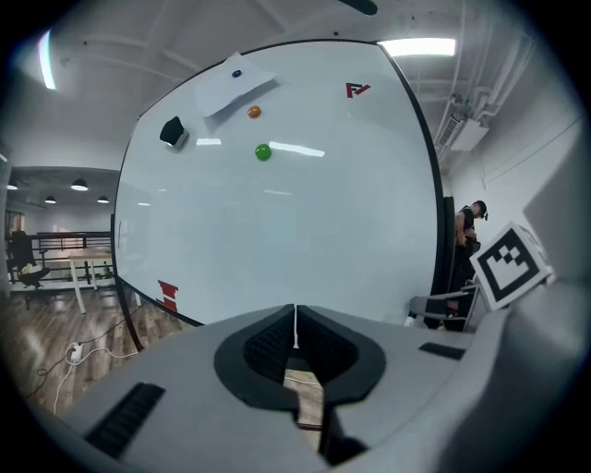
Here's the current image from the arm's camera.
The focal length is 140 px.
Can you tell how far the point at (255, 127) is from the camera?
Looks like 0.250 m.

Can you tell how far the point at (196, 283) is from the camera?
Looks like 0.283 m.

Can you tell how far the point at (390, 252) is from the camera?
Looks like 0.214 m.

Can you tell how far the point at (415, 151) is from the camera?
Looks like 0.198 m.

